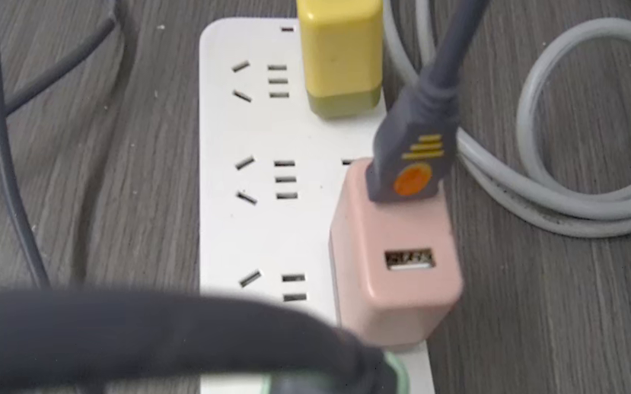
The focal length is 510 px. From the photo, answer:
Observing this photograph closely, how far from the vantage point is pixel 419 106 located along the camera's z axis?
0.113m

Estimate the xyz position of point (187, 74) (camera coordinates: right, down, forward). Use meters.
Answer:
(-0.057, -0.050, 0.236)

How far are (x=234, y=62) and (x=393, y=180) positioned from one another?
11.0 cm

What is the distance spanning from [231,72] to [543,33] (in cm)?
16.5

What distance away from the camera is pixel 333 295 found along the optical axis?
16.7 centimetres

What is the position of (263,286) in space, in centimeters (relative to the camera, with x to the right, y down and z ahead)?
(-1.7, 2.9, 16.8)

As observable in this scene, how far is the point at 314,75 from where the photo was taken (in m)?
0.183

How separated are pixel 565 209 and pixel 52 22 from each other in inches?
9.36

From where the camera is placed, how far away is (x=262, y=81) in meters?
0.211

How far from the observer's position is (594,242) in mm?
218

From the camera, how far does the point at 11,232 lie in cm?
19.4

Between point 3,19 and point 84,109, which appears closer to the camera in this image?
point 84,109

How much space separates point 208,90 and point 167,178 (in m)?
0.037

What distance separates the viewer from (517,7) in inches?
10.99

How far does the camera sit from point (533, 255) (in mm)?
212

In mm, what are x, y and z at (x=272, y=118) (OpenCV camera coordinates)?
(-17, -27, 203)

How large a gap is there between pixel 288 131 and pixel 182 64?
2.78 inches

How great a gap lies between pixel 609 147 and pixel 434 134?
168mm

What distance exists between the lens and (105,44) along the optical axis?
24.1 centimetres
